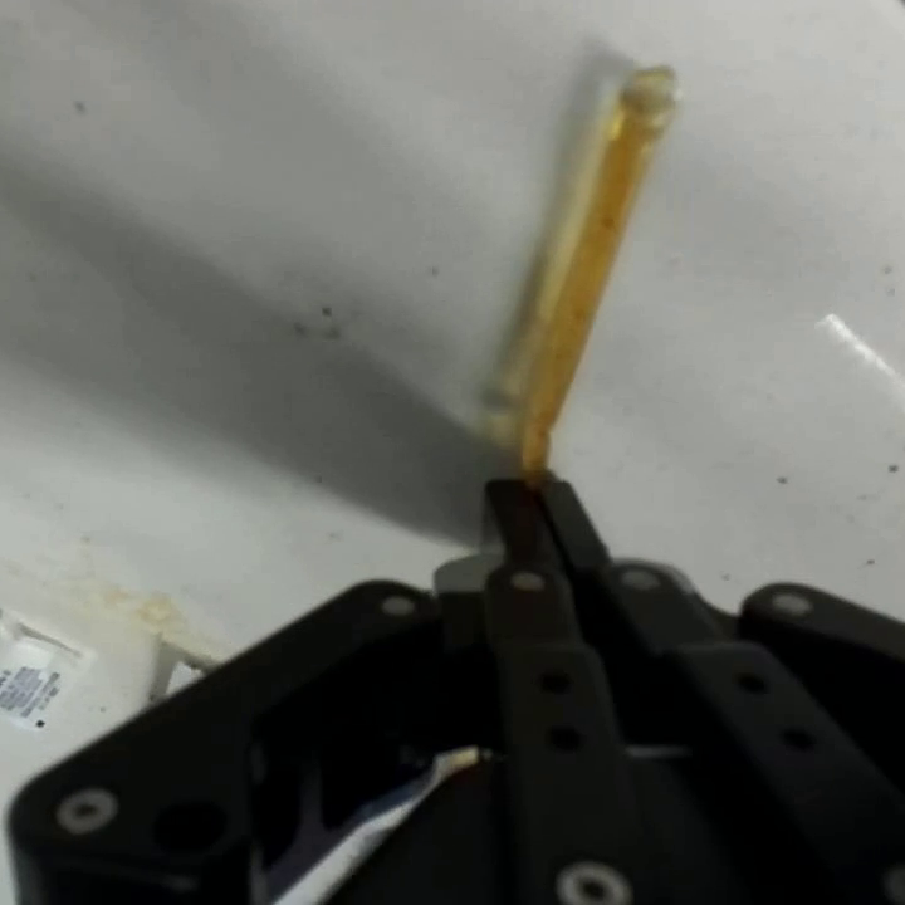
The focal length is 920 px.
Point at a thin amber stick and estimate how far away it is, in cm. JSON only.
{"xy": [597, 239], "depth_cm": 14.0}
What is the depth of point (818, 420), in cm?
15.3
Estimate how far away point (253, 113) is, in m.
0.14
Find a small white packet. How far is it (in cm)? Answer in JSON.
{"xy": [23, 674], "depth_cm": 21.8}
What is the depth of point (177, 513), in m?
0.18
